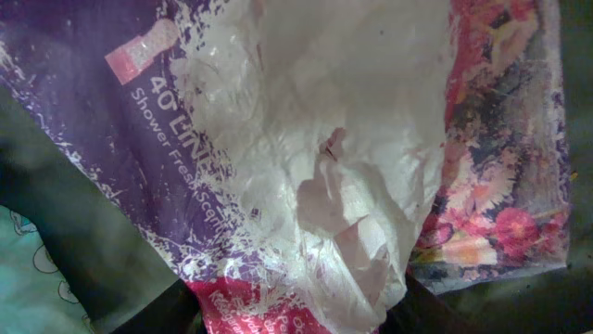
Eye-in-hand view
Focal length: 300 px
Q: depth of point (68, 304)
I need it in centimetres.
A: about 13 cm
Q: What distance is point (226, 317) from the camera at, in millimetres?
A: about 67 mm
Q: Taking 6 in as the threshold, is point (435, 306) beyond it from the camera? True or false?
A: false
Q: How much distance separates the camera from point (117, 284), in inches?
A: about 5 in
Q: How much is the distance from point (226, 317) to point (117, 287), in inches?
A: about 4 in
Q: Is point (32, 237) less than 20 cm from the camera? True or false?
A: true
